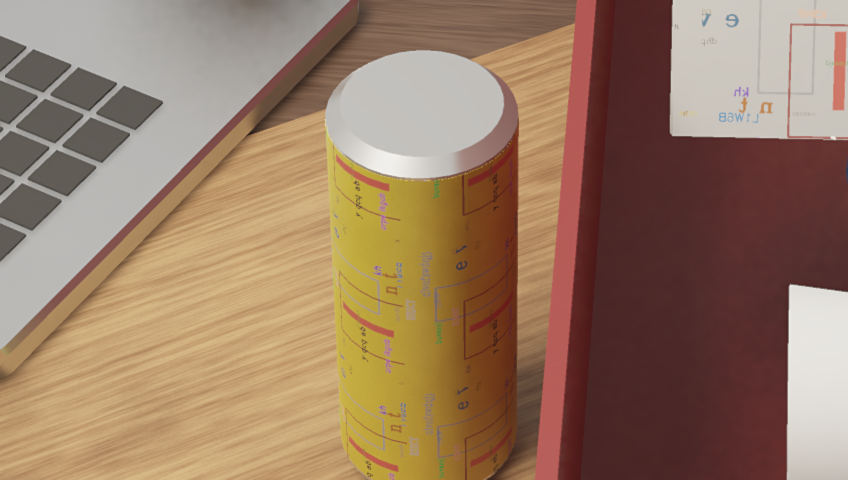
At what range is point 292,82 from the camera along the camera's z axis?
1.06 metres

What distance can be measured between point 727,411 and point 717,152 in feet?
0.39

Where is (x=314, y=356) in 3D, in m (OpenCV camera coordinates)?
(-0.034, 0.036, 0.969)

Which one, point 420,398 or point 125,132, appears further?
point 125,132

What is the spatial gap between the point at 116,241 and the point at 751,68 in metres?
0.25

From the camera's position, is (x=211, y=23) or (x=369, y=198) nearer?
(x=369, y=198)

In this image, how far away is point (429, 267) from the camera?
0.86 m

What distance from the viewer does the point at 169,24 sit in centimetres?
107.2

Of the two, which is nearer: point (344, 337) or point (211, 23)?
point (344, 337)

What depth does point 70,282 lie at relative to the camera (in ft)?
3.21

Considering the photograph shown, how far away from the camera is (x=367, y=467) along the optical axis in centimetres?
92.2

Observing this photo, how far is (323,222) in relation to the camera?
1.01 metres

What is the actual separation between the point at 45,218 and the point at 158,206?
0.04 meters

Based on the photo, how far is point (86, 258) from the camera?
98.6 cm

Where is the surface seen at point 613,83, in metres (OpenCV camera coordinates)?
(0.064, -0.053, 1.059)

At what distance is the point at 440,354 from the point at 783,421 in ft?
0.40

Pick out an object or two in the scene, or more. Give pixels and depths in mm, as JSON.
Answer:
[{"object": "can", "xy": [425, 266], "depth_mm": 857}]

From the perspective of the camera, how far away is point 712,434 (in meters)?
0.94
